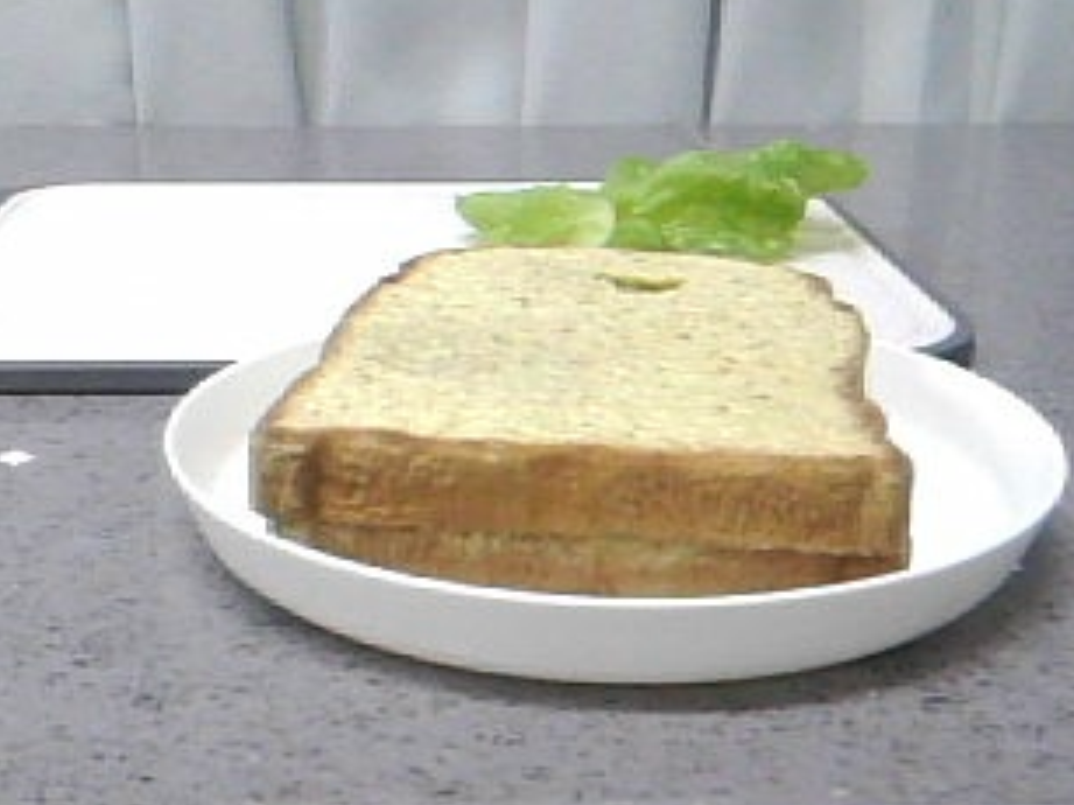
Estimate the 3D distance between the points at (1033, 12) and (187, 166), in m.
0.417
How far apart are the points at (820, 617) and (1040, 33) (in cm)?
66.0
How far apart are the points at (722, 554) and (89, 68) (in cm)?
62.4
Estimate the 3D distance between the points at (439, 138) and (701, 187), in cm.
32.8
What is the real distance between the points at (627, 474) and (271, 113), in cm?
60.1
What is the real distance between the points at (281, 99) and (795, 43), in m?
0.252
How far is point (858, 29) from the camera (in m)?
0.847
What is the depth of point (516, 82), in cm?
85.2
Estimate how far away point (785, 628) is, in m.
0.283
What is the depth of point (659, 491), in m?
0.295
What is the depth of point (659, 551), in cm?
30.7
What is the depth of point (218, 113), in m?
0.842
